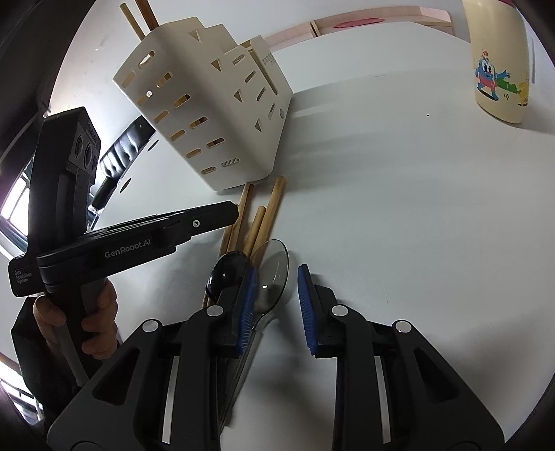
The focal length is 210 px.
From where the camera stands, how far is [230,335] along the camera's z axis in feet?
0.229

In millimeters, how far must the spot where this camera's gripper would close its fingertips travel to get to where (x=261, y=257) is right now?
29

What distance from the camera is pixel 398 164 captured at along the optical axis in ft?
0.514

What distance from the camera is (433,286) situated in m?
0.093

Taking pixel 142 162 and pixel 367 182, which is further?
pixel 142 162

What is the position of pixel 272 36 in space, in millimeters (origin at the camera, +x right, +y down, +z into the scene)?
(-26, -1323, 1121)

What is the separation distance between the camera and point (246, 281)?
0.104 m

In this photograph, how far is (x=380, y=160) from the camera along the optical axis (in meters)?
0.169

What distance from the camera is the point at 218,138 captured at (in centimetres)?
17.3

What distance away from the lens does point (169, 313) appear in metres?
0.163

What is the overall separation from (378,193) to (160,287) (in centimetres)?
21.8

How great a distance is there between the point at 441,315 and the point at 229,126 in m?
0.199

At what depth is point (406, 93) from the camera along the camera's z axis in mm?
212

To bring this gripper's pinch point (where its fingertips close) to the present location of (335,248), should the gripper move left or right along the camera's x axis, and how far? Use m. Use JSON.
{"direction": "right", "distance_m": 0.038}

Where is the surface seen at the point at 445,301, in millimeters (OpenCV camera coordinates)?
(93, 45, 84)

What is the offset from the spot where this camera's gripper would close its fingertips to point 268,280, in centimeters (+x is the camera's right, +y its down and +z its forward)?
(-0.7, 0.4, 1.1)

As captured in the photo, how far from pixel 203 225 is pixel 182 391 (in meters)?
0.119

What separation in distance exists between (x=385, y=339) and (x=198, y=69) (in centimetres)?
19.9

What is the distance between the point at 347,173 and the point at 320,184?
0.99 inches

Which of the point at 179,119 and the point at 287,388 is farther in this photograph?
the point at 179,119

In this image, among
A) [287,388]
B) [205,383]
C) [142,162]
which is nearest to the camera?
[205,383]

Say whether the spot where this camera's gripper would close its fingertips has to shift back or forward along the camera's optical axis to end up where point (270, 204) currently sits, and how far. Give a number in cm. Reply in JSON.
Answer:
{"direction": "forward", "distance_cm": 5.3}

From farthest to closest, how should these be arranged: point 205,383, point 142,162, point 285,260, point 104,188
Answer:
point 104,188
point 142,162
point 285,260
point 205,383

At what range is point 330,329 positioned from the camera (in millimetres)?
73

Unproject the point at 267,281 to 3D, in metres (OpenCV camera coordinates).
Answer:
(-0.006, 0.041, 0.140)

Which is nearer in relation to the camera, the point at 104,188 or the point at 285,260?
the point at 285,260

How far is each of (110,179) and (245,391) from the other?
152.59 inches
